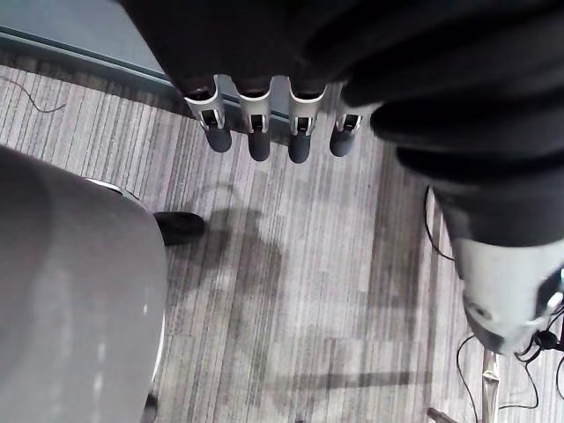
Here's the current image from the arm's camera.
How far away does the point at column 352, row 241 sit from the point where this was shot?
68.5 cm

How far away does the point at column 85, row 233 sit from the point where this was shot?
13.1 cm

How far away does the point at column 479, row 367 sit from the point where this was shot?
79.8 cm

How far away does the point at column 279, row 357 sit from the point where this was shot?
61.1 cm

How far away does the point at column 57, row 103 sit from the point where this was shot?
51.0 cm

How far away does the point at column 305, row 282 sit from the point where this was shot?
64.0 cm

